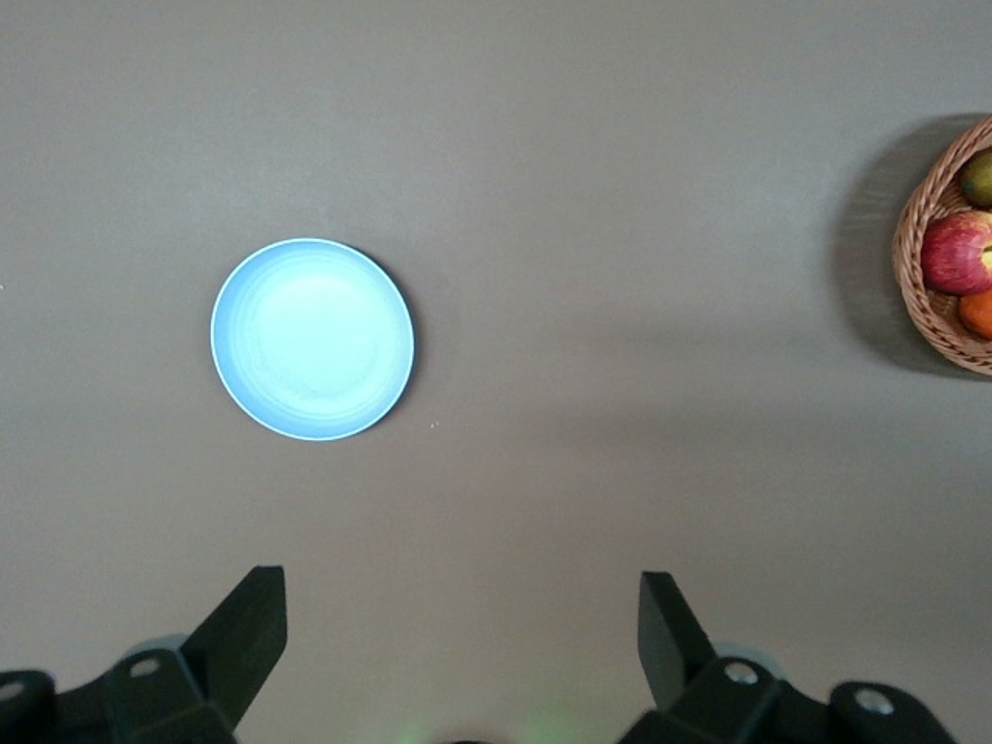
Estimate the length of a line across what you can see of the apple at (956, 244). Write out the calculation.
Real size ≈ 7.1 cm
Edges: (956, 213), (956, 293)
Size in the image = 293 − 213 = 80 px
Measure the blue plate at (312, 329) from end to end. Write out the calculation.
Real size ≈ 19.9 cm
Edges: (211, 339), (413, 339)
Size in the image = 413 − 211 = 202 px
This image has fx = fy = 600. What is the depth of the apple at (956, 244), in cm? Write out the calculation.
Depth = focal length × real size / size in the image = 600 × 7.1 / 80 = 53.2 cm
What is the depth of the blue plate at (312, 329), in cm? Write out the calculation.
Depth = focal length × real size / size in the image = 600 × 19.9 / 202 = 59.1 cm
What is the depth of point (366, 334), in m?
0.599
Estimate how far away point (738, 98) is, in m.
0.563
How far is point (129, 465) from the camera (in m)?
0.633
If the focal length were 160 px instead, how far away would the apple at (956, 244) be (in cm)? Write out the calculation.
Depth = focal length × real size / size in the image = 160 × 7.1 / 80 = 14.2 cm
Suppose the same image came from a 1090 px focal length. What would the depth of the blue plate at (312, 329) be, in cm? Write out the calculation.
Depth = focal length × real size / size in the image = 1090 × 19.9 / 202 = 107.4 cm
